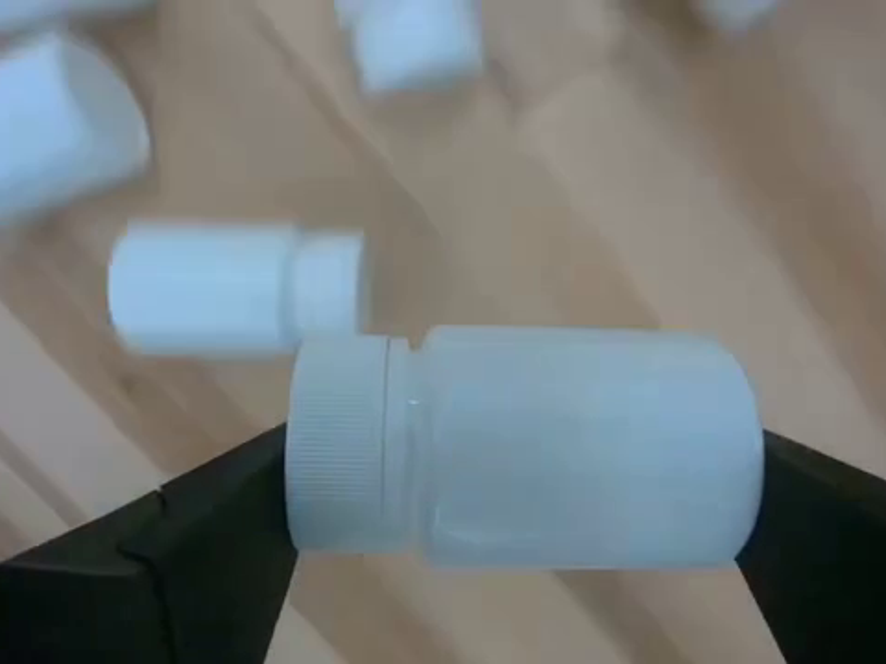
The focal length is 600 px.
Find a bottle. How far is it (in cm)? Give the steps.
Location: (502, 449)
Edges: (286, 442), (762, 453)
Apparent size = √((762 - 286)² + (453 - 442)²) = 476 px
Real size ≈ 6.9 cm
Distance = focal length · real size / apparent size = 600 · 6.9 / 476 = 8.7 cm
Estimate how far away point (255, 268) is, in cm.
16.9
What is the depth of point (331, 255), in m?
0.172
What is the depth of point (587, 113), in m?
0.194
